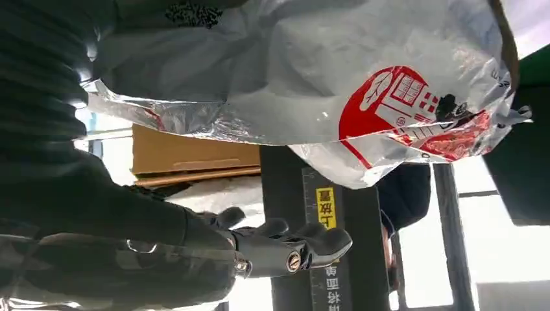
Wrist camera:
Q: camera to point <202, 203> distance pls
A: 45.2 centimeters
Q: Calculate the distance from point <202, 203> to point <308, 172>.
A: 18.1 centimeters
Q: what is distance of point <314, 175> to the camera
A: 39.9 centimeters
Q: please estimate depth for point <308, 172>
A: 40.0 centimeters
